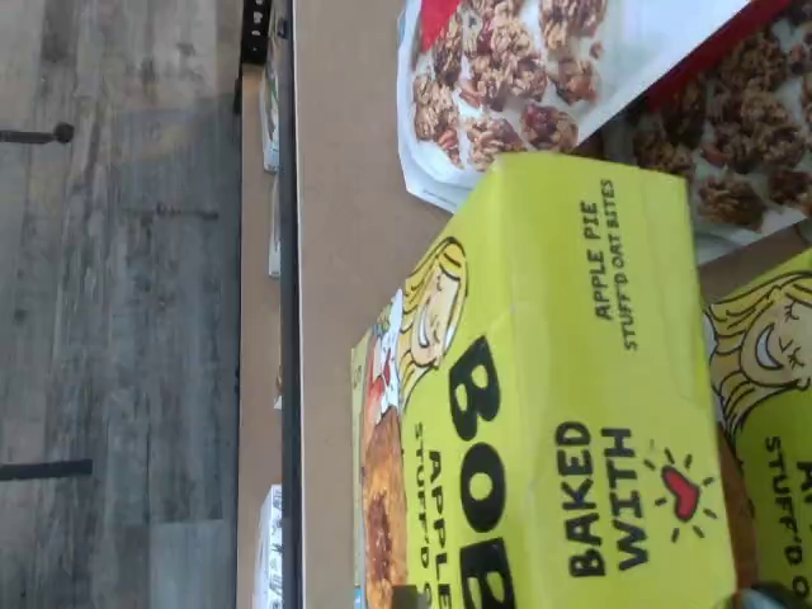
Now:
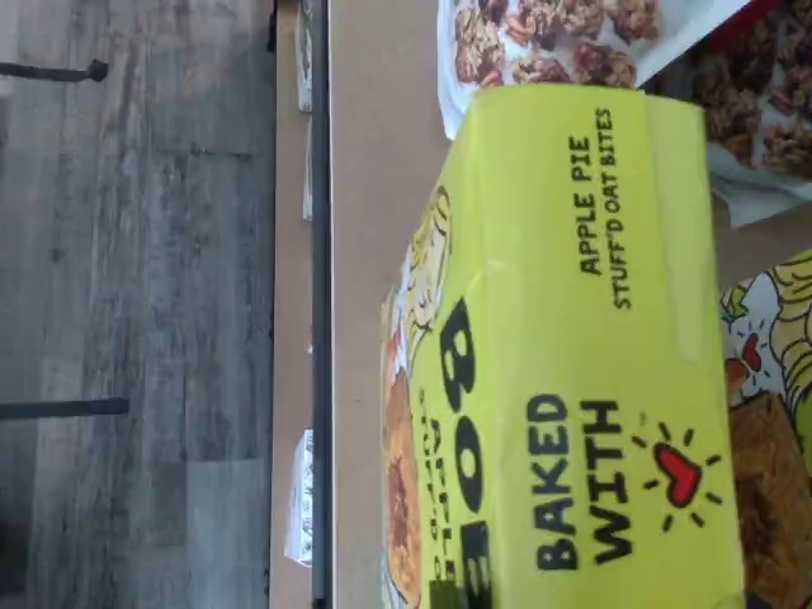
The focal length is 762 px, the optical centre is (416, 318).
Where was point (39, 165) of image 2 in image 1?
[4, 226]
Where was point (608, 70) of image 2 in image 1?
[552, 128]
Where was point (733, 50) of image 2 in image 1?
[668, 109]
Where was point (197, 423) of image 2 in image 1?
[161, 482]
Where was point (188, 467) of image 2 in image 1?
[151, 529]
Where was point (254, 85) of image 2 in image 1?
[220, 147]
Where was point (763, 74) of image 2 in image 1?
[695, 130]
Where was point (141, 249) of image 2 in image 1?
[105, 308]
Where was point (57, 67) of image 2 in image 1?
[24, 130]
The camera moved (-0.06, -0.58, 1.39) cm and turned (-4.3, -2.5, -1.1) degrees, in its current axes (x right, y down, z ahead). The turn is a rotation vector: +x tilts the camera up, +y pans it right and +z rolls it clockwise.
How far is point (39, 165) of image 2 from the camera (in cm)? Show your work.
Match in image 1: (4, 226)
Lens distortion: small
With the camera's turn undone = (4, 226) rotated by (4.3, 2.5, 1.1) degrees = (44, 163)
Shift in x = 44 − 39 = 5 px, too small to triangulate
Depth by eye ≈ 102.3 cm
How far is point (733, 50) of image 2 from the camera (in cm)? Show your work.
Match in image 1: (668, 109)
Lens distortion: small
With the camera's turn undone = (668, 109) rotated by (4.3, 2.5, 1.1) degrees = (717, 48)
Shift in x = 717 − 733 = -16 px
Pixels from centre = 717 − 416 = 301 px
Depth = (focal length × move right − pixels from centre × move ahead) / shift = (762 × (-0.06) − 301 × 1.39) / (-16) = (-45.72 − 418.39) / (-16) = -464.11 / (-16) = 29.0 cm
